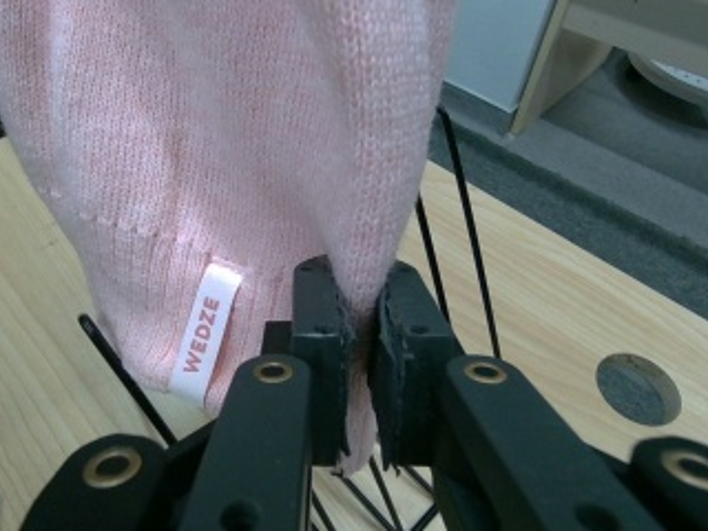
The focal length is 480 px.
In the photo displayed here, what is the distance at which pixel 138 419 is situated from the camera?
286 millimetres

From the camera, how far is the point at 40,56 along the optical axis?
0.10 meters

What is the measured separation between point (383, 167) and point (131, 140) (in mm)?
73

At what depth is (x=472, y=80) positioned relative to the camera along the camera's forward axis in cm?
144.4

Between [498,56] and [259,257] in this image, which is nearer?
[259,257]

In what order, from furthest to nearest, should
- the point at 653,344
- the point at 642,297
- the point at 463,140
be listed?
the point at 463,140 > the point at 642,297 > the point at 653,344

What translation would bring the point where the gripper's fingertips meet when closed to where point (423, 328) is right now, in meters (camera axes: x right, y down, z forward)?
(0.013, 0.004, -0.033)

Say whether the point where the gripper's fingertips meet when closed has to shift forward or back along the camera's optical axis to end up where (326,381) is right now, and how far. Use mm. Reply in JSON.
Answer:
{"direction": "back", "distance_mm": 34}

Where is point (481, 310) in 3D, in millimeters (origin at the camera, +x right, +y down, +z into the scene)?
(90, 33, 354)

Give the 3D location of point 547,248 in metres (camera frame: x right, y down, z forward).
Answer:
(0.151, -0.013, 0.393)

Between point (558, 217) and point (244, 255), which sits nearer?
point (244, 255)

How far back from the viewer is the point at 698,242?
1226 millimetres

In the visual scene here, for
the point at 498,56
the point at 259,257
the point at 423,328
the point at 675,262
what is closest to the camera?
the point at 423,328

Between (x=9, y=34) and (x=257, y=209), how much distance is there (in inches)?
2.58

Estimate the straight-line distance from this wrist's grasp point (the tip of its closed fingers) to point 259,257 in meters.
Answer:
0.04

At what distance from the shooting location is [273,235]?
128 millimetres

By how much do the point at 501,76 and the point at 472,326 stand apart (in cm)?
122.3

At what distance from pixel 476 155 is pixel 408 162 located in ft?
4.57

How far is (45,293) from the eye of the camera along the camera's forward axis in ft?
1.11

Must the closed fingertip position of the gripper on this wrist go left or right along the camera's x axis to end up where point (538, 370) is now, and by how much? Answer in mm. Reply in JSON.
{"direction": "right", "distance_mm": 121}

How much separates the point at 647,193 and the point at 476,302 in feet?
3.93

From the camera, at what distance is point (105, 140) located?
115 millimetres

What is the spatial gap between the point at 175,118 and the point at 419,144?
0.07 m

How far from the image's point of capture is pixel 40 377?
297 millimetres

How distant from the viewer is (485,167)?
1.37m

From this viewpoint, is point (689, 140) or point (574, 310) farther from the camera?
point (689, 140)

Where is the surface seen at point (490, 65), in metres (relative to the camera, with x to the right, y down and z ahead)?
(0.377, -0.561, 1.380)
